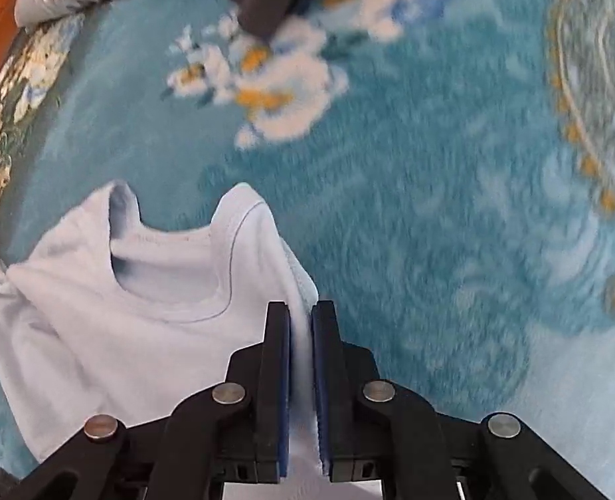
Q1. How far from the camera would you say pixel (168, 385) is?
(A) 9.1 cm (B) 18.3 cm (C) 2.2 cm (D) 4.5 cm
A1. (B) 18.3 cm

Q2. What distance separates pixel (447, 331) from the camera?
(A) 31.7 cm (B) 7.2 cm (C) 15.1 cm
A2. (C) 15.1 cm

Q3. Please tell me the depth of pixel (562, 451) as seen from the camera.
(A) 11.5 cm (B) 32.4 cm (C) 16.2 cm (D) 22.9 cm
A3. (A) 11.5 cm

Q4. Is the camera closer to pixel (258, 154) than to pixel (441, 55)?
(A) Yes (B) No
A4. (B) No

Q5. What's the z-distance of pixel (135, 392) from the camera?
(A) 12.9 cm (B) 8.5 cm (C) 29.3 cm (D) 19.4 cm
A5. (D) 19.4 cm

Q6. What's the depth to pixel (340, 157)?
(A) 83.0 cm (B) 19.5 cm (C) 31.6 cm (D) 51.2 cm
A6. (B) 19.5 cm

